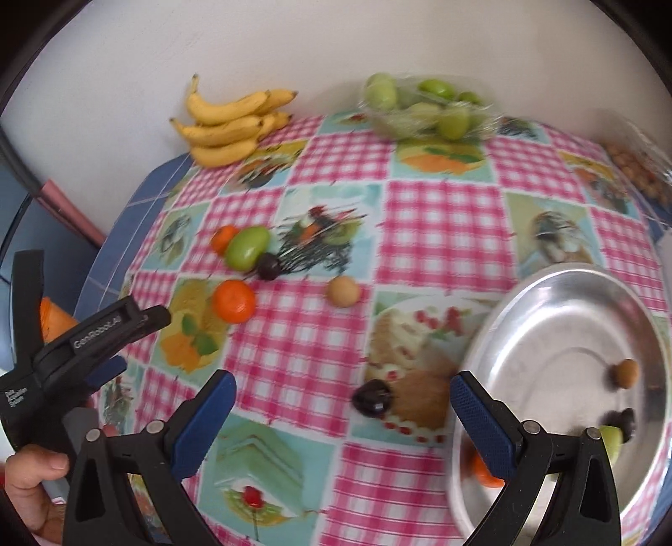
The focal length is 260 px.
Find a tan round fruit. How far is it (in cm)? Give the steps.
Position in the image: (344, 292)
Edges: (329, 301), (356, 282)
Size in the image = √((356 - 329)² + (301 - 282)²) = 33 px
Physical size ≈ 2.5 cm
Depth = focal length × physical size / size in the image = 260 × 2.5 / 33 = 19.7 cm
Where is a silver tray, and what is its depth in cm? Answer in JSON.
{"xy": [544, 349], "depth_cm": 15.1}
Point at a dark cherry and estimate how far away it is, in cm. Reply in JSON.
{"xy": [372, 399], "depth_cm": 15.5}
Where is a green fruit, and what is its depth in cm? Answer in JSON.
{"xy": [248, 245], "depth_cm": 23.3}
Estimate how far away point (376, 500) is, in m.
0.14
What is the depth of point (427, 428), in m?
0.16
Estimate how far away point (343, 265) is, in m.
0.23
